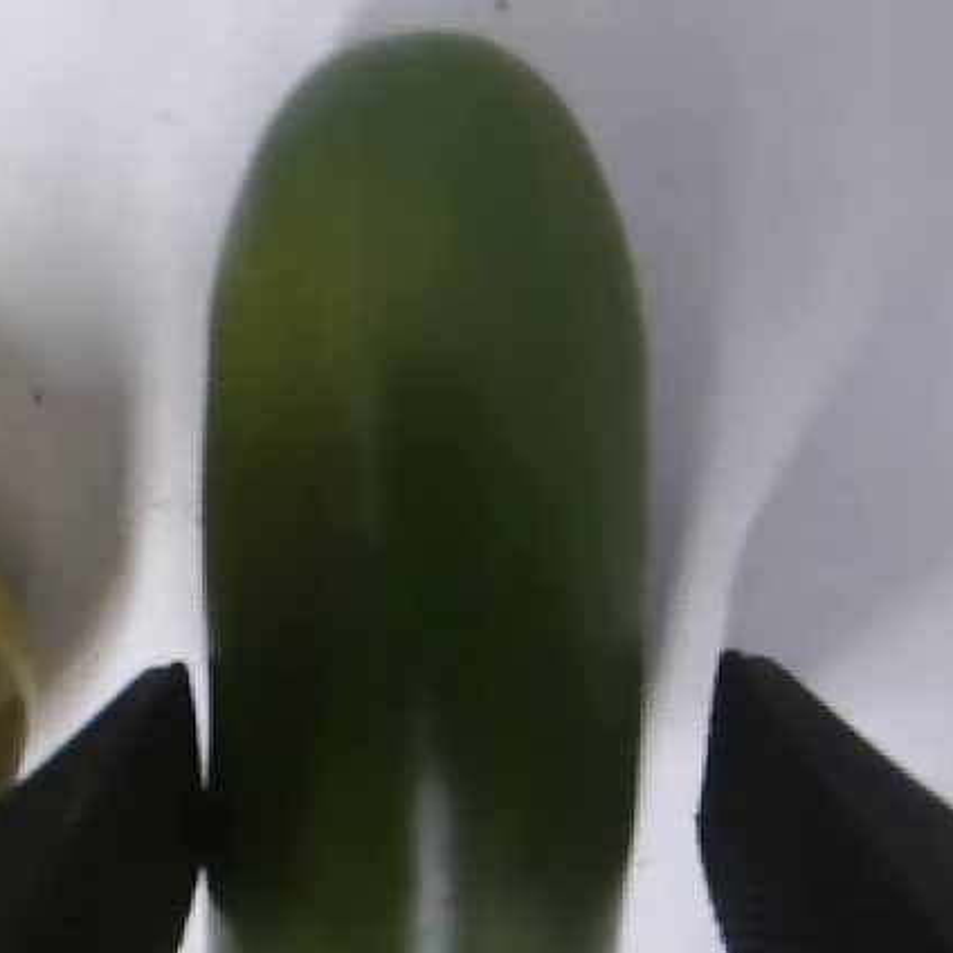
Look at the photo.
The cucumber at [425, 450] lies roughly 4.1 cm from the fingertips.
